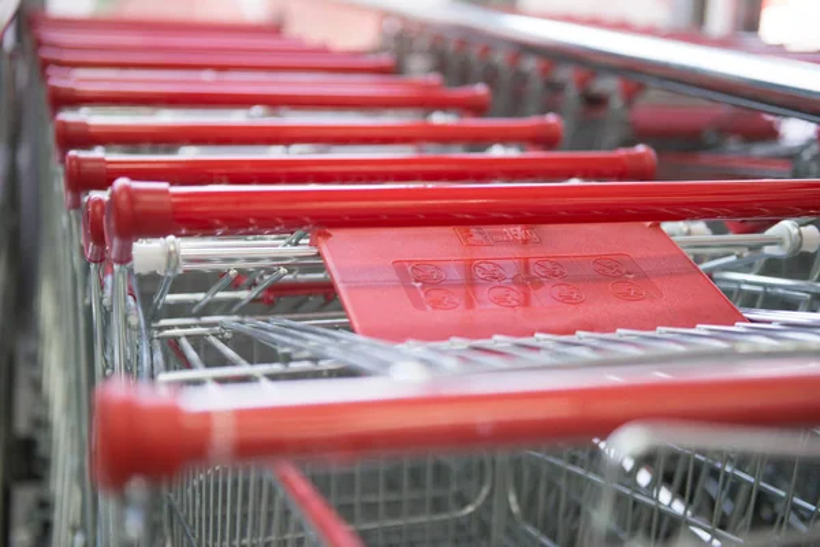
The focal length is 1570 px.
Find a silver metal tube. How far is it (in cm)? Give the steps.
Position in the image: (119, 319)
Edge pixels: (119, 264), (119, 376)
Apparent size = 376 - 264 = 112 px
True size ≈ 7.8 cm
Distance from the camera = focal length · true size / apparent size = 1570 · 7.8 / 112 = 109.3 cm
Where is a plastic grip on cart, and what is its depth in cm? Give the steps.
Position in the image: (351, 170)
Edge pixels: (64, 174), (651, 166)
Apparent size = √((651 - 64)² + (174 - 166)²) = 587 px
True size ≈ 48.2 cm
Distance from the camera = focal length · true size / apparent size = 1570 · 48.2 / 587 = 128.9 cm
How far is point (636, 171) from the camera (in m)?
1.372
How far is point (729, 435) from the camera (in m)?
0.930
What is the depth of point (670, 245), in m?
1.227
